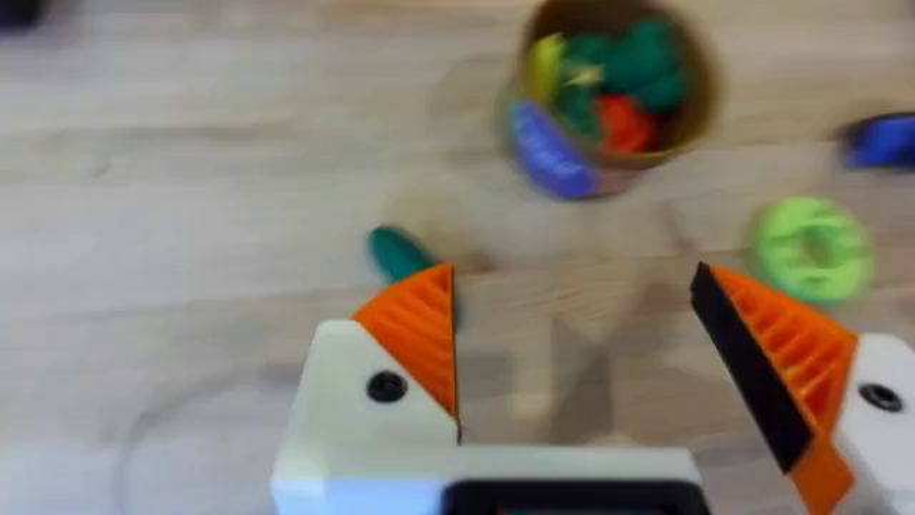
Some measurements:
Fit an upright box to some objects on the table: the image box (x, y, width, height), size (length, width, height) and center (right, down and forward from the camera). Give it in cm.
- lime green ring: [752, 197, 122, 109], [9.5, 8.9, 2.4], [28.5, -0.3, 43.1] cm

